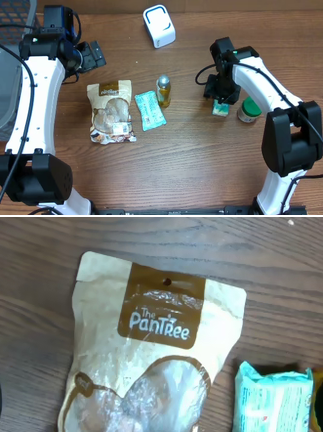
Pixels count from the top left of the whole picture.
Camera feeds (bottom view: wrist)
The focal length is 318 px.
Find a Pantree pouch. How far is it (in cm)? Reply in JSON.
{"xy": [148, 357], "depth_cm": 26.7}
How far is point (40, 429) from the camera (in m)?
0.294
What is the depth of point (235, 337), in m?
0.294
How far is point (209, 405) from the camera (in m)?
0.313
